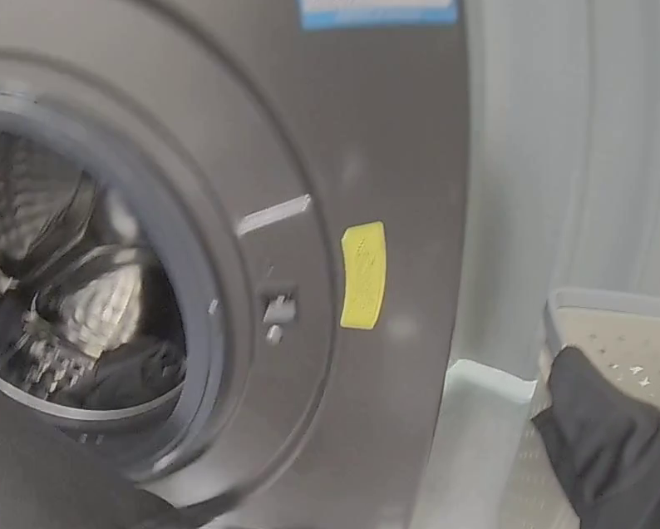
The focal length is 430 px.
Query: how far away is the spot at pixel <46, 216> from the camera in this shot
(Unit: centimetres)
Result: 49.8 centimetres, roughly.
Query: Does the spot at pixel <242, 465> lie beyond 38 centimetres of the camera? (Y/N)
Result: N.
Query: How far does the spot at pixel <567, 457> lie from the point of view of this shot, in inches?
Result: I'd say 13.7 inches.
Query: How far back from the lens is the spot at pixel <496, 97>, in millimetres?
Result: Depth: 760 millimetres.
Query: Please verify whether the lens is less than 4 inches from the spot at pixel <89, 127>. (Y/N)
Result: N.
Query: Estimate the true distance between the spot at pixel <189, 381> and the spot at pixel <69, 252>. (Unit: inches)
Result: It comes to 14.7 inches.
